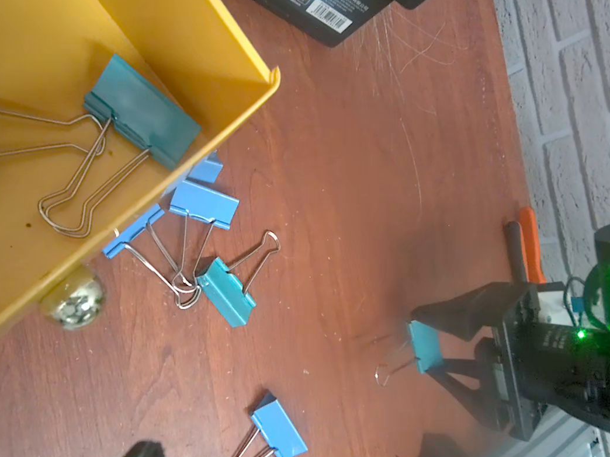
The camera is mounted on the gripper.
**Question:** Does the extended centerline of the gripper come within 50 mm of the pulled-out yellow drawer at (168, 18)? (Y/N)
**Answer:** N

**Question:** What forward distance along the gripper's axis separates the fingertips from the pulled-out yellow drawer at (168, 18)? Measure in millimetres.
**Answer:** 138 mm

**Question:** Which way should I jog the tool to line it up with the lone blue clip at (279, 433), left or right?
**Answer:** left

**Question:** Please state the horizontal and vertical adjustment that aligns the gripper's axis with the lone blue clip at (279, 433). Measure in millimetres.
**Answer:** left 14 mm / down 204 mm

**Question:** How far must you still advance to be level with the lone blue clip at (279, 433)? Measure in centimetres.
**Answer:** 15.7 cm

